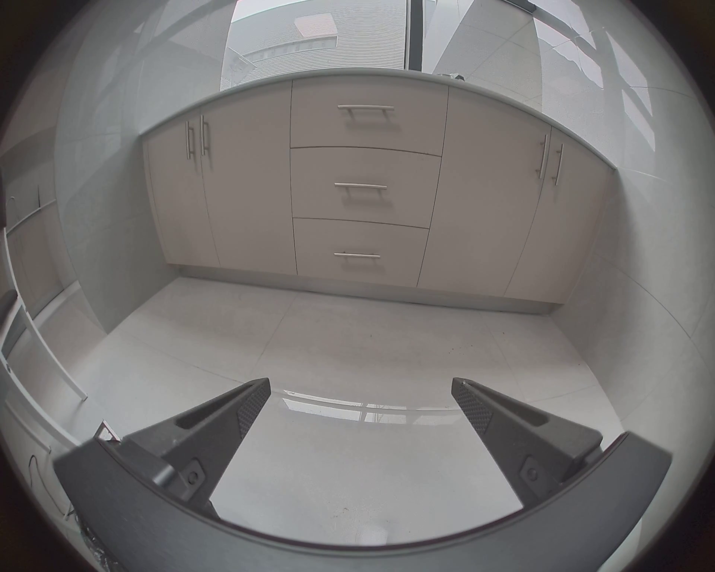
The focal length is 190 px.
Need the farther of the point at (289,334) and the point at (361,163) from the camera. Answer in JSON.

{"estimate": "point at (289,334)"}

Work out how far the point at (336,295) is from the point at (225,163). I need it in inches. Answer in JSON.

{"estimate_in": 26.0}

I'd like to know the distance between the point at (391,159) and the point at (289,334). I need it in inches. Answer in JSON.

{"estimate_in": 24.6}

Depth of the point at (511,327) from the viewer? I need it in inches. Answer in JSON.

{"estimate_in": 26.8}

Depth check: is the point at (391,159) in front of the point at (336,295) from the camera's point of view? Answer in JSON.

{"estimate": true}

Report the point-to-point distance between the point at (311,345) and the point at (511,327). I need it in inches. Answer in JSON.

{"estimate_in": 31.8}

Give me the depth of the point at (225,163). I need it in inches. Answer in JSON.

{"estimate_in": 20.2}

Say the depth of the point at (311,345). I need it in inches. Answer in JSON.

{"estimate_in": 22.8}

